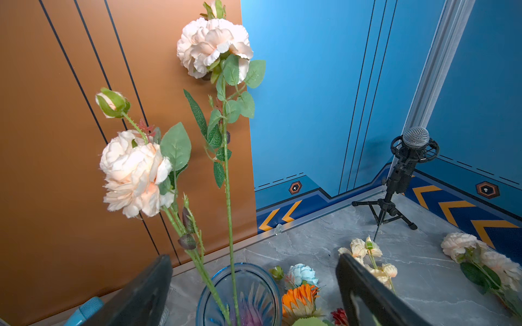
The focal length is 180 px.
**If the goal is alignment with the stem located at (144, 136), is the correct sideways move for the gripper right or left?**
Left

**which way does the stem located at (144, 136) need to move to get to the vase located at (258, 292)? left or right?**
Right

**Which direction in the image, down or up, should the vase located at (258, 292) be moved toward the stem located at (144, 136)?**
Up

